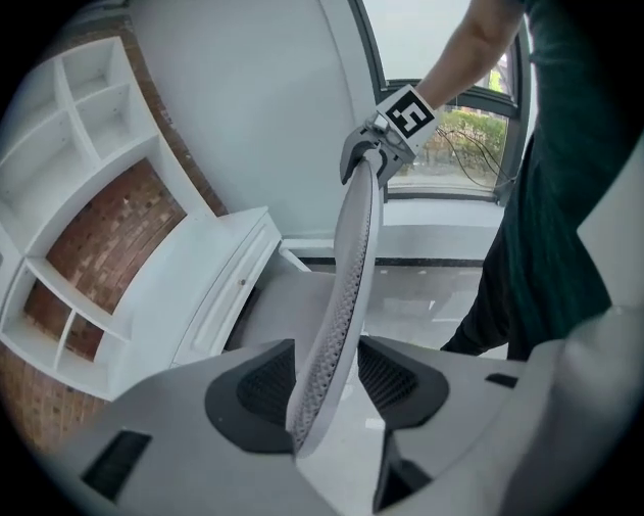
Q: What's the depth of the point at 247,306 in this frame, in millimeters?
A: About 1202 mm.
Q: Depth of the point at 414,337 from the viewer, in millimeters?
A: About 785 mm.
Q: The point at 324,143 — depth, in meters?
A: About 0.611 m.
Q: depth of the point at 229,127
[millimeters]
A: About 602 mm.
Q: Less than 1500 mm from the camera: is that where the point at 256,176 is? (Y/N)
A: Y.
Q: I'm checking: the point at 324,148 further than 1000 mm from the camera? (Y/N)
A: N.
